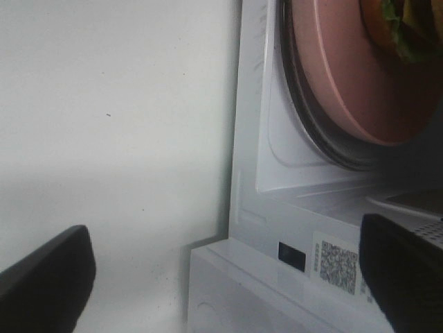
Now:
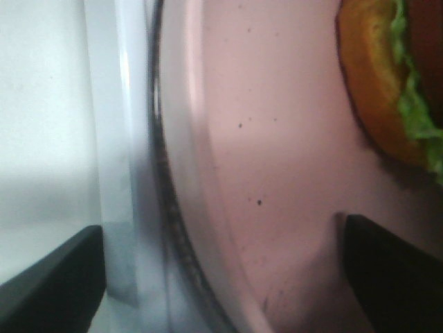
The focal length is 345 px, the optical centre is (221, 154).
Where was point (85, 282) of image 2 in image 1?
on the gripper
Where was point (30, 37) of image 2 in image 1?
out of view
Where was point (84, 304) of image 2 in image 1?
on the gripper
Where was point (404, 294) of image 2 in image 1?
on the gripper
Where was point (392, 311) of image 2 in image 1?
on the gripper
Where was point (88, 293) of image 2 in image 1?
on the gripper
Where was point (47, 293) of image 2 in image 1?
on the gripper
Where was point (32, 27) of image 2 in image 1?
out of view
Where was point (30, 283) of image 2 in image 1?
on the gripper
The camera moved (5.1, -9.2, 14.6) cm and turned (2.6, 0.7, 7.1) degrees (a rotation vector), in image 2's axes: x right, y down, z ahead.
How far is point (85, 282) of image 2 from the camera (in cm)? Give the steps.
Match in image 1: it moves with the camera, so can't triangulate
Depth by eye: about 9.7 cm
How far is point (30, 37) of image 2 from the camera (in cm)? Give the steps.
Match in image 1: out of view, so can't triangulate
Depth by eye: about 10.9 cm
